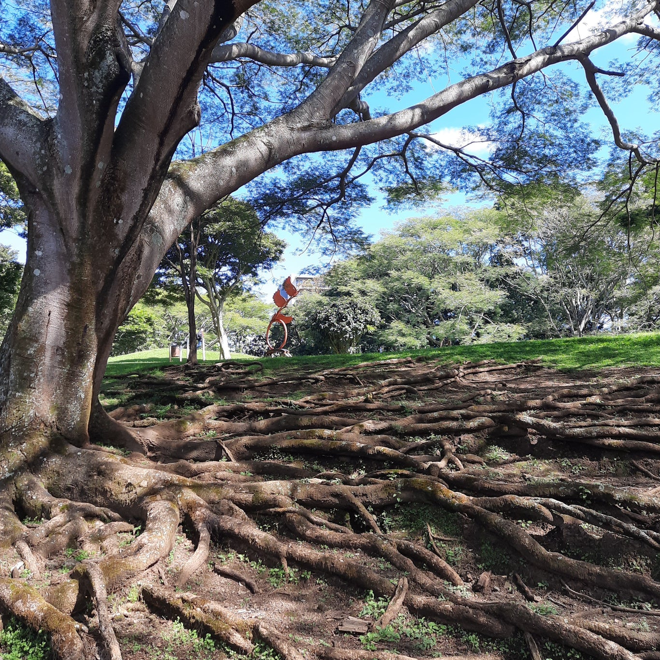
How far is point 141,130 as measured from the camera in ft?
12.1

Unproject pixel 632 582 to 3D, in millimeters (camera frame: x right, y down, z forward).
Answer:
(1515, 1262, 2492)

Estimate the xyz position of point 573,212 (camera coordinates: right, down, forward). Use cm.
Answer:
(1013, -489, 2078)

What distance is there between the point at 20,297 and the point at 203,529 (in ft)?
7.78

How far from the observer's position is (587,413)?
507cm

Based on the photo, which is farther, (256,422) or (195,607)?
(256,422)

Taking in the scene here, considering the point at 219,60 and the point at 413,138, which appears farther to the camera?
the point at 413,138

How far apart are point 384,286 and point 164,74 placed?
2210 cm

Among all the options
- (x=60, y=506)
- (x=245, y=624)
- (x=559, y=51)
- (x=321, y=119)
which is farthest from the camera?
(x=559, y=51)

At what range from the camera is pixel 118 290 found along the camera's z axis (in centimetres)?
400

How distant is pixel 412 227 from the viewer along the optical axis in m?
26.1

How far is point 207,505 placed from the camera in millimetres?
3300

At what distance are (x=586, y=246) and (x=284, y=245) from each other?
13.2 meters

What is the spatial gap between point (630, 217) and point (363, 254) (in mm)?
6406

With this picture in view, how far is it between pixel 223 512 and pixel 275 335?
76.5ft

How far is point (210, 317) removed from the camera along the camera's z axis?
1322 inches

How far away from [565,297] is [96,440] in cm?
2309

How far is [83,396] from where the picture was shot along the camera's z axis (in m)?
3.99

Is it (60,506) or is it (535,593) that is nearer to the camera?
(535,593)

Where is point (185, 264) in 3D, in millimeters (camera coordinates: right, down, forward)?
(-4849, -2182, 16643)

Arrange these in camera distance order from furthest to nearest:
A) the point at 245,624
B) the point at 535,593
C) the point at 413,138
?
the point at 413,138
the point at 535,593
the point at 245,624

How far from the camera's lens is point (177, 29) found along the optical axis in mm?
3402

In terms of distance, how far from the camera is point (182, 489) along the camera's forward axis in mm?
3395
